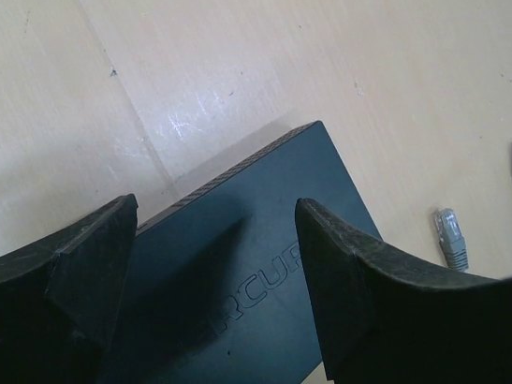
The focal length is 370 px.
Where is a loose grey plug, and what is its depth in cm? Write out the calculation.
Pixel: (450, 238)
Edge pixels: (439, 243), (463, 238)
Size in the image = sqrt((463 - 439)**2 + (243 - 238)**2) = 25 px
Real size ~ 1.6 cm
Depth = focal length * real size / size in the image = 370 * 1.6 / 25 = 23.7 cm
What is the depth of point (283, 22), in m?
0.214
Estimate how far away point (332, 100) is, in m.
0.224
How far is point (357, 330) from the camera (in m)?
0.078
